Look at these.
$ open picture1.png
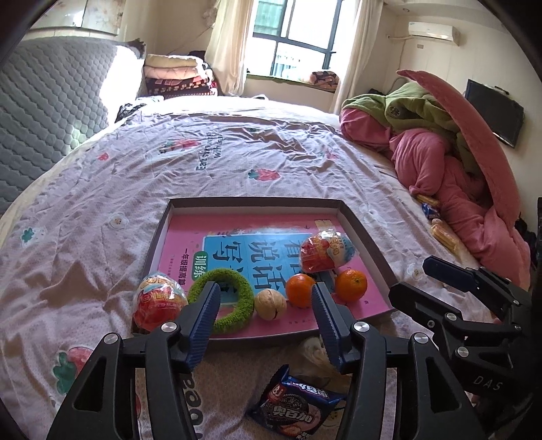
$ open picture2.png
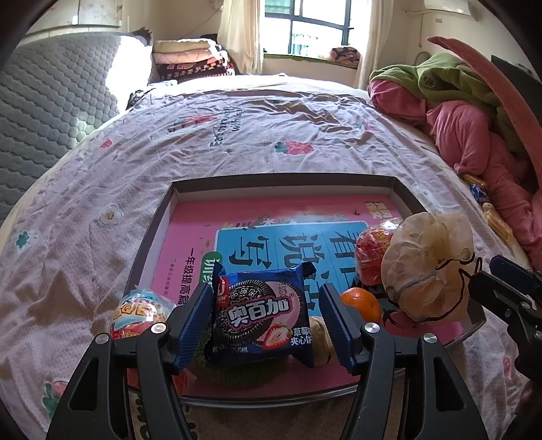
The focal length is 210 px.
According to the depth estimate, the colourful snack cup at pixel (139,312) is 99 millimetres from the camera.
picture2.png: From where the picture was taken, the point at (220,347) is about 104 millimetres away.
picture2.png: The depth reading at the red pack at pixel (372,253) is 155 millimetres.
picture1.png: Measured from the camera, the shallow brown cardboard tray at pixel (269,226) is 333 millimetres away.
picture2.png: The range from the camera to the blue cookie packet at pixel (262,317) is 108 millimetres.
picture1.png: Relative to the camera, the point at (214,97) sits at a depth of 1277 millimetres.
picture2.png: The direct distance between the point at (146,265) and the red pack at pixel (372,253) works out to 197 millimetres.
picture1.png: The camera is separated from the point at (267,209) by 354 millimetres.
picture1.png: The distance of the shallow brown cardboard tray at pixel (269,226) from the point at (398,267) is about 224 millimetres.
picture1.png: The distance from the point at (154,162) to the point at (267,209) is 310 millimetres.
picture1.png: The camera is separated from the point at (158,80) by 1228 millimetres.
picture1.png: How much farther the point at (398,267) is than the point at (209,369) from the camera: 129 millimetres.
